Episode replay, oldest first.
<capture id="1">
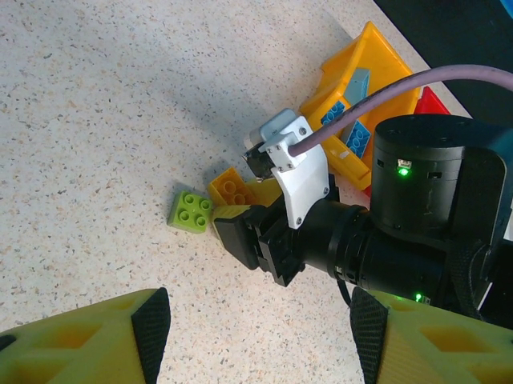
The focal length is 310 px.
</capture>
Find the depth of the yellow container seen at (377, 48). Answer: 16.2 in
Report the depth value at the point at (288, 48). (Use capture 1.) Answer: 16.6 in
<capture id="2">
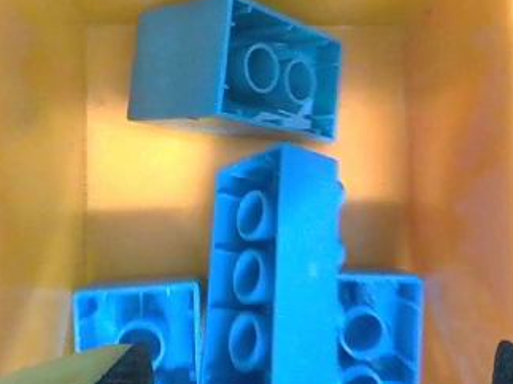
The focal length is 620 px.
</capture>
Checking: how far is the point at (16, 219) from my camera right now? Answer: 5.1 in
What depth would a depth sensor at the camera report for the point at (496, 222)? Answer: 5.0 in
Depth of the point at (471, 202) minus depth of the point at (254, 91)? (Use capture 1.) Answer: -8.7 in
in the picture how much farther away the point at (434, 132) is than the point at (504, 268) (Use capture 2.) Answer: 1.6 in
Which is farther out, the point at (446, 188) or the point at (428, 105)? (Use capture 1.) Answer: the point at (428, 105)
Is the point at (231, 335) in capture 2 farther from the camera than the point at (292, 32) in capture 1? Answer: nope
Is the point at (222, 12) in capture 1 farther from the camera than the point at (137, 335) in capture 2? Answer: yep
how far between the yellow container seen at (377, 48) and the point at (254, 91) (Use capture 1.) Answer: 7.1 in
